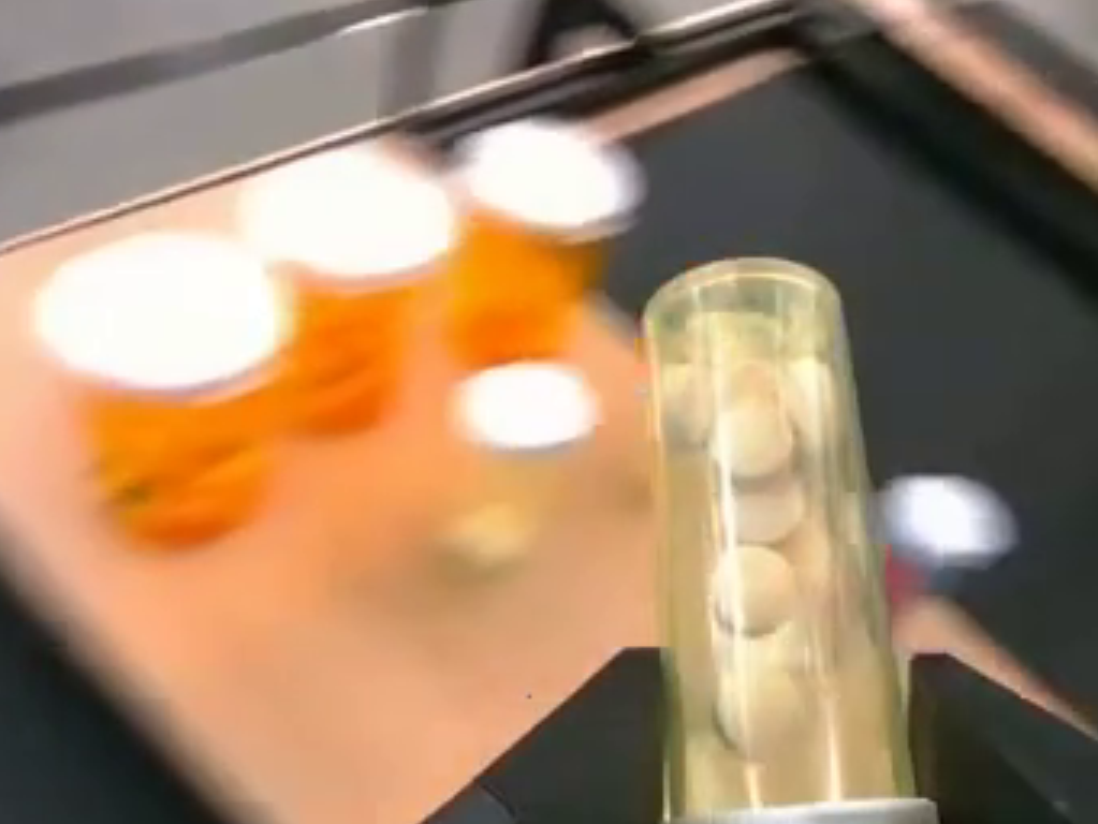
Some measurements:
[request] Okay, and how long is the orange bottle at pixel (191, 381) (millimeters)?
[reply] Approx. 76 millimeters.
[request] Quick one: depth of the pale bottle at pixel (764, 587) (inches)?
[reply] Approx. 3.7 inches.
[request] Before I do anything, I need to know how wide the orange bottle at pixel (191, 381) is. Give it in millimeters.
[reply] Approx. 49 millimeters.
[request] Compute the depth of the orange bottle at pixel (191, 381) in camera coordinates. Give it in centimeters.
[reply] Approx. 22.2 centimeters.
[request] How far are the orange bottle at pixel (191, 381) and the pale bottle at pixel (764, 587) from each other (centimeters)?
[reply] Approx. 17.5 centimeters.
